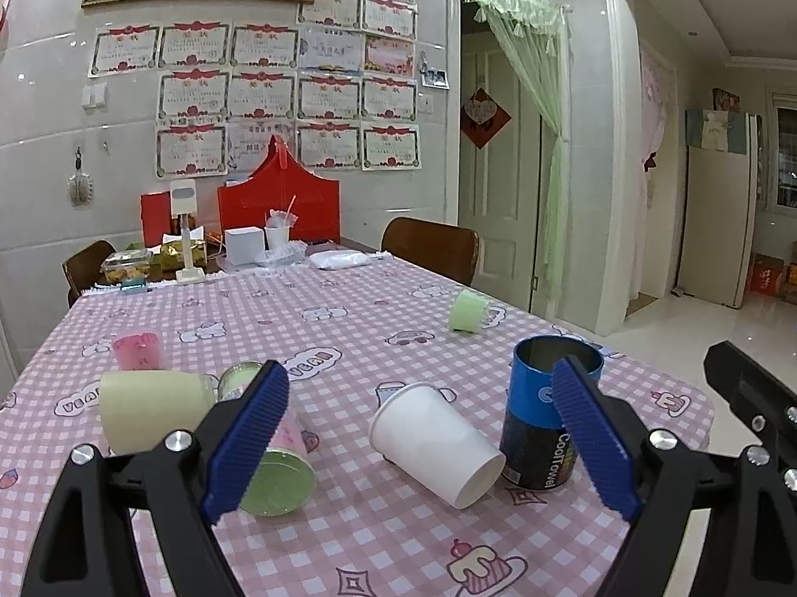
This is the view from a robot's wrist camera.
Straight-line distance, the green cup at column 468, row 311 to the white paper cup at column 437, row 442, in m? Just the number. 0.303
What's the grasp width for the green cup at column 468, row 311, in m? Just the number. 0.053
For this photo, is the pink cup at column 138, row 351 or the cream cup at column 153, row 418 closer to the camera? cream cup
